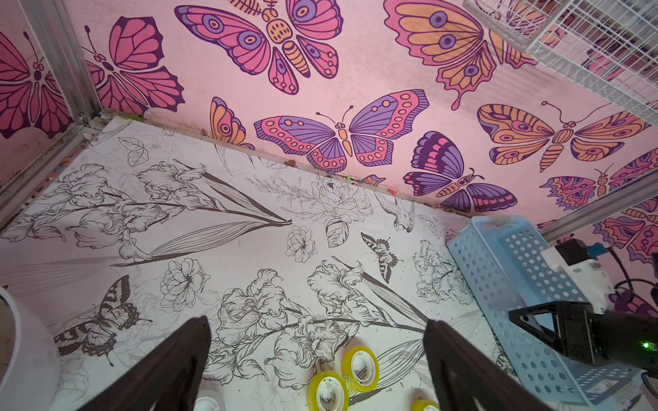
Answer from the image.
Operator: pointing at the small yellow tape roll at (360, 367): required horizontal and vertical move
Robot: 58 millimeters to the right, 245 millimeters down
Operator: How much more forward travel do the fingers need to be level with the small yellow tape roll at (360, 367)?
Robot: 124 millimeters
